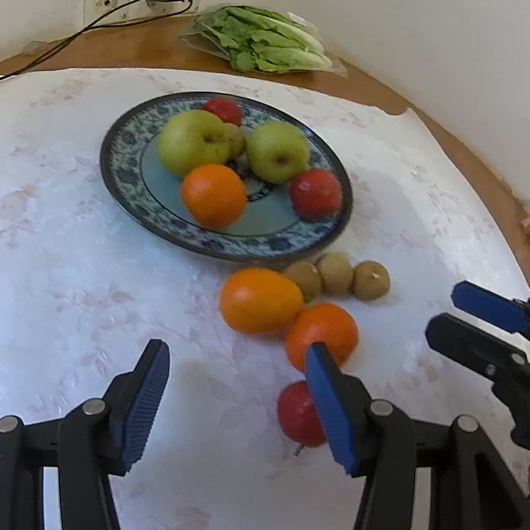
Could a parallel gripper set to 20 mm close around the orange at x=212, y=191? No.
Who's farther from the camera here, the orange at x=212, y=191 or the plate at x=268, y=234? The plate.
